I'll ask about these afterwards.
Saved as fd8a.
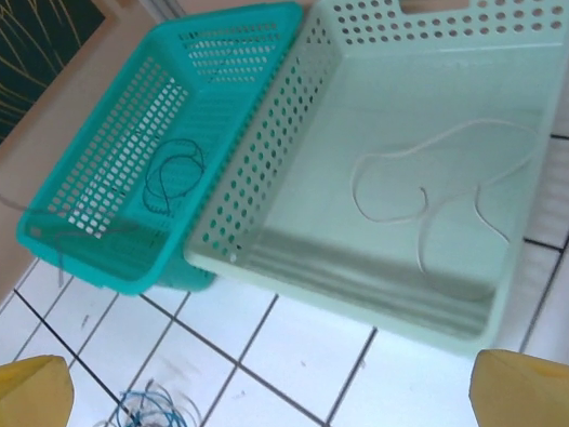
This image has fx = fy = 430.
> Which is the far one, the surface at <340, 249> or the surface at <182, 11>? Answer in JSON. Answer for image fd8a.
{"estimate": "surface at <182, 11>"}
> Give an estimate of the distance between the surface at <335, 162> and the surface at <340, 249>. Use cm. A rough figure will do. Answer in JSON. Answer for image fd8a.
{"estimate_cm": 10}
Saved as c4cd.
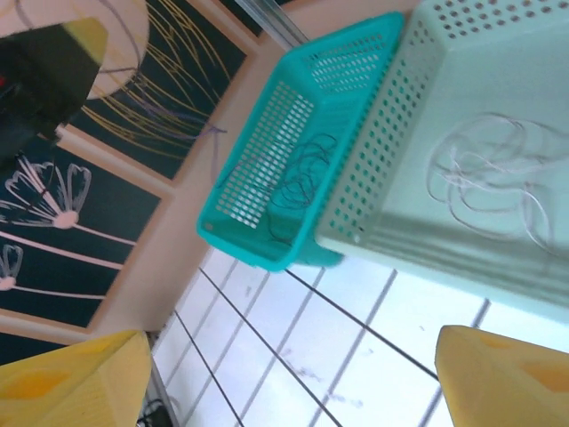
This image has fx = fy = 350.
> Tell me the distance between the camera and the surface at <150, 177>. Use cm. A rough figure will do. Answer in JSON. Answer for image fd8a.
{"estimate_cm": 59}
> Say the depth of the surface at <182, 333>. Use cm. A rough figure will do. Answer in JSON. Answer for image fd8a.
{"estimate_cm": 44}
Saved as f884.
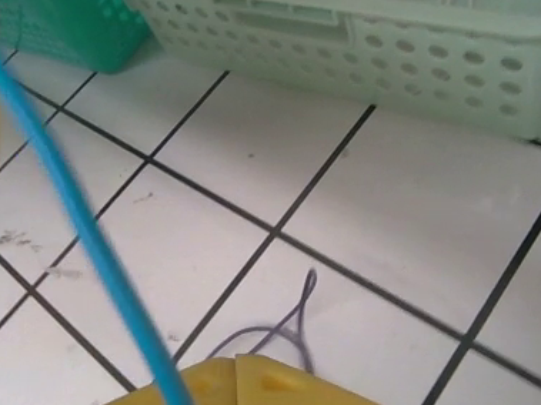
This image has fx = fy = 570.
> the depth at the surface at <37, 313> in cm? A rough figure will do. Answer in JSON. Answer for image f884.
{"estimate_cm": 30}
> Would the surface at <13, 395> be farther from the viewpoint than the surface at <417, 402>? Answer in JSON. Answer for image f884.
{"estimate": true}
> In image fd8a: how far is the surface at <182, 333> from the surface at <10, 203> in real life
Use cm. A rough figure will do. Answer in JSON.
{"estimate_cm": 41}
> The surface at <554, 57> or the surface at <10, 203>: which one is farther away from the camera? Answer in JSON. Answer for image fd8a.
{"estimate": "surface at <10, 203>"}
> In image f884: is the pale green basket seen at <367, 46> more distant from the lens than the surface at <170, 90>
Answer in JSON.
{"estimate": false}
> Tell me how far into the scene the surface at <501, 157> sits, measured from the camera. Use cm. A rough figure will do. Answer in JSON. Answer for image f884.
{"estimate_cm": 27}
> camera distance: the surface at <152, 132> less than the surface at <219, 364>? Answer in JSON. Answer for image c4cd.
{"estimate": false}
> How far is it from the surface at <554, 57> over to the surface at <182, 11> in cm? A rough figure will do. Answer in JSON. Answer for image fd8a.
{"estimate_cm": 60}
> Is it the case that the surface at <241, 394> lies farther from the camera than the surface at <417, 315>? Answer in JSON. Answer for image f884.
{"estimate": false}
